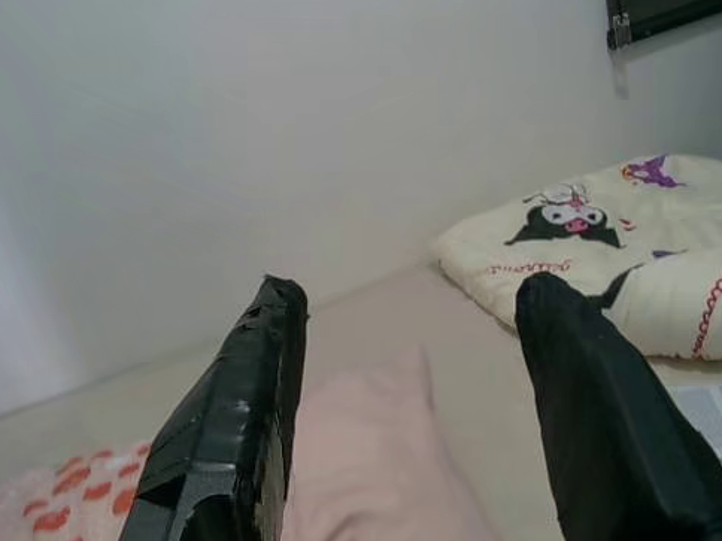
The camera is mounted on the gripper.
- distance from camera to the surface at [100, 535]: 63 centimetres.
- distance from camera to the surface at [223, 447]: 7 centimetres.
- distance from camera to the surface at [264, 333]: 8 centimetres.
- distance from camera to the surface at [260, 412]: 7 centimetres.
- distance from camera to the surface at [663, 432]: 7 centimetres.
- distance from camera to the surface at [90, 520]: 64 centimetres.
